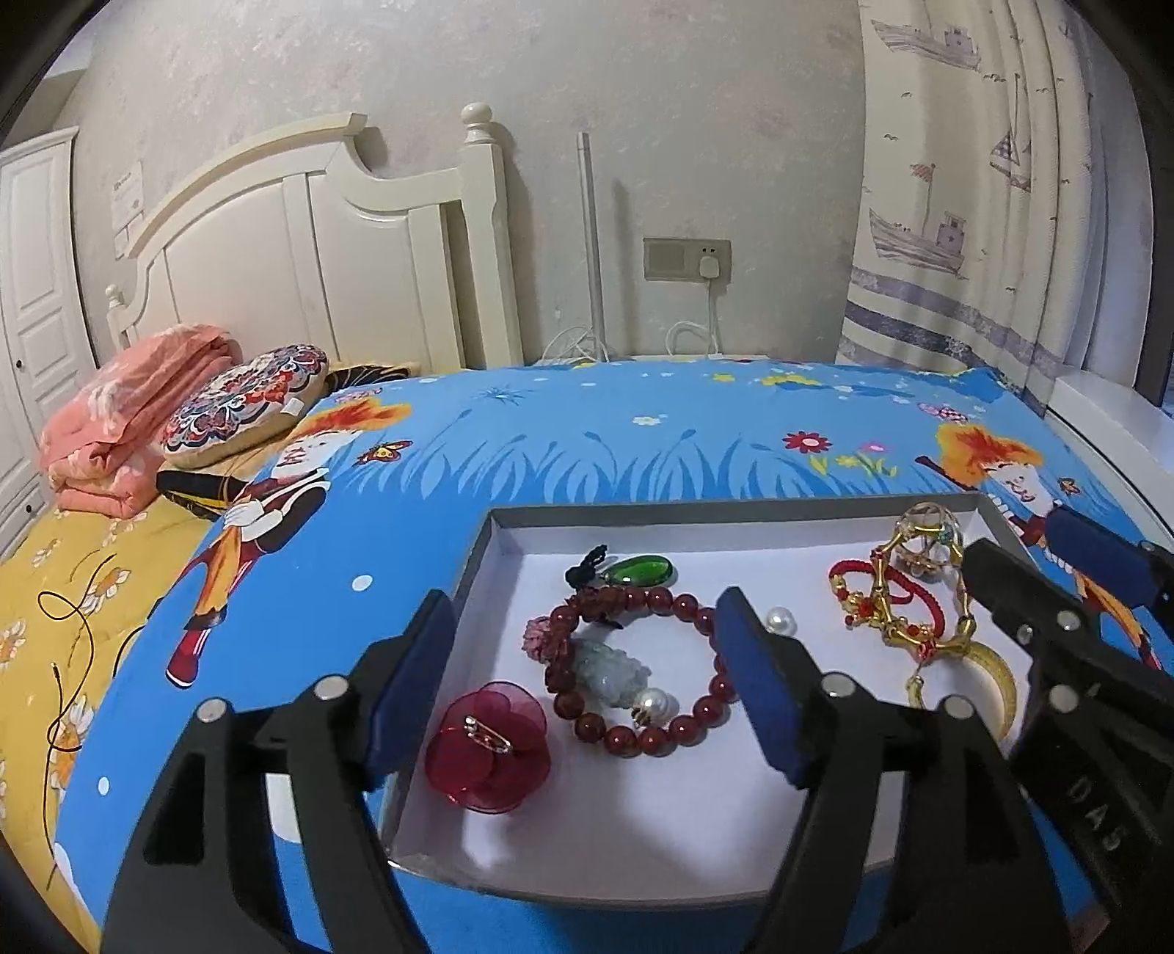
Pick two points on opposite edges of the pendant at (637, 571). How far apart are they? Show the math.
True span ≈ 3.4 cm
Opposite edges: (602, 571), (673, 571)
Span in pixels = 673 - 602 = 71 px
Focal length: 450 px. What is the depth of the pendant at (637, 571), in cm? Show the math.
Distance = focal length · true span / span in pixels = 450 · 3.4 / 71 = 21.5 cm
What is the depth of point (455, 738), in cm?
13.2
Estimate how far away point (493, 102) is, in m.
0.64
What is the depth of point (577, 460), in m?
0.31
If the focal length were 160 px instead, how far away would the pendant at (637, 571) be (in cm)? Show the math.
Distance = focal length · true span / span in pixels = 160 · 3.4 / 71 = 7.7 cm
